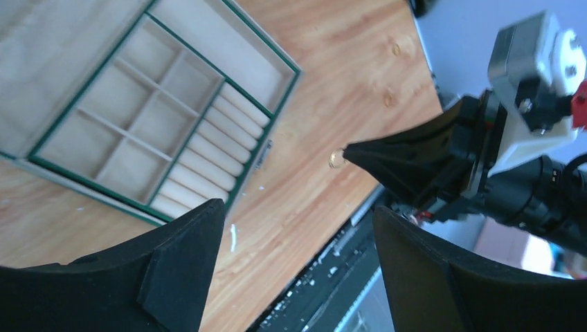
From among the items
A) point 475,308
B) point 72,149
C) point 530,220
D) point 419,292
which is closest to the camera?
point 475,308

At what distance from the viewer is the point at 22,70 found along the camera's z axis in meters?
0.191

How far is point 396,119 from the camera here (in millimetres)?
575

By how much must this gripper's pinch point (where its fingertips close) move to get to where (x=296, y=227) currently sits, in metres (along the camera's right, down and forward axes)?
(-0.003, 0.066, 0.280)

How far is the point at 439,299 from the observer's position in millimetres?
75

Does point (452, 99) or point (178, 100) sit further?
point (452, 99)

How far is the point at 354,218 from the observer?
504 mm

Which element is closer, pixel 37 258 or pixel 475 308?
pixel 475 308

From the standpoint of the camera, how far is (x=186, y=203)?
0.281m

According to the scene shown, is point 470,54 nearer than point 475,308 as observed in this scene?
No

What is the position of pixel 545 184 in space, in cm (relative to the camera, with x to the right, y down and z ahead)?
(16.4, 1.0, 19.7)

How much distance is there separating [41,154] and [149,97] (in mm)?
92

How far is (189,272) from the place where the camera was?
0.101 metres

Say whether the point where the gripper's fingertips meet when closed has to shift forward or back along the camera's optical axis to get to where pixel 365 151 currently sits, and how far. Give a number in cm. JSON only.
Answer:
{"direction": "forward", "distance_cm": 11.7}

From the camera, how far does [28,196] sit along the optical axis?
253mm

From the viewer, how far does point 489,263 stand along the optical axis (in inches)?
3.00

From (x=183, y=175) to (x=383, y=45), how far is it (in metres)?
0.444

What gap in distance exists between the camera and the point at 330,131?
0.469m

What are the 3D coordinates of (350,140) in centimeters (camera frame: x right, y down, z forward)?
(8.5, -4.8, 49.6)

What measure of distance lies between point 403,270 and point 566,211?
0.170 meters

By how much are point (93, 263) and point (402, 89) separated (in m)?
0.604

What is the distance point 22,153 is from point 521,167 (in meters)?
0.343

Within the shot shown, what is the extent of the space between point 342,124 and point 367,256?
233 millimetres

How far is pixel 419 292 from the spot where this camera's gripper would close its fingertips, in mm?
74

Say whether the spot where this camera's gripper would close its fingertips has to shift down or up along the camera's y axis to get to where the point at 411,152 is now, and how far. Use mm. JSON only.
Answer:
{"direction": "up", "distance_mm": 31}

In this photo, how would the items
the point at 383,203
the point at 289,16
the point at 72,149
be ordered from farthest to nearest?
the point at 383,203 > the point at 289,16 > the point at 72,149

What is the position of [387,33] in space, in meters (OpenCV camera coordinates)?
(0.167, -0.254, 0.556)
